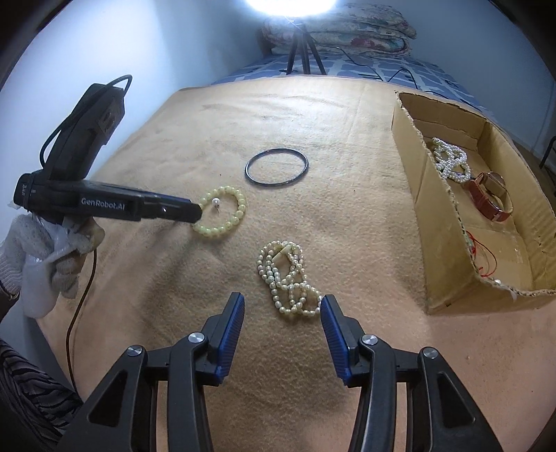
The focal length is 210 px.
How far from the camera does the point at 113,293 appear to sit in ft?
0.588

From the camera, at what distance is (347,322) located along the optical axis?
0.284 feet

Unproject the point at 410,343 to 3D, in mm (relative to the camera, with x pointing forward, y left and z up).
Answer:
(116, -91, -71)

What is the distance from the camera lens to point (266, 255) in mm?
172

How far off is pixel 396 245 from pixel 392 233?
0.039ft

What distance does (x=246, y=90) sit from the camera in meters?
0.415

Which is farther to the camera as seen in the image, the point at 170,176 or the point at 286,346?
the point at 170,176

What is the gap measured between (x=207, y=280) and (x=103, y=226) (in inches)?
8.94

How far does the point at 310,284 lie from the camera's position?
0.153 metres

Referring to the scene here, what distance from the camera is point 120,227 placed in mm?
232

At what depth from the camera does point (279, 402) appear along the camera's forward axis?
112 mm

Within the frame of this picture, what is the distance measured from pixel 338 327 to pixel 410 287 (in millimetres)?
90

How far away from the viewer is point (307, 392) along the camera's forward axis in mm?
114

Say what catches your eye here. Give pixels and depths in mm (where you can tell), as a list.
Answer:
- pearl strand [287, 278]
- cardboard box [414, 181]: 166 mm

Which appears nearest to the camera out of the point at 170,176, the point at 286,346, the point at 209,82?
the point at 286,346

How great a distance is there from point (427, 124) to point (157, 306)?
391 mm

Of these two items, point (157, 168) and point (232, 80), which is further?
point (232, 80)

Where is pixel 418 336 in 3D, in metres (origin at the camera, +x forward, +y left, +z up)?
(0.117, -0.099, -0.067)
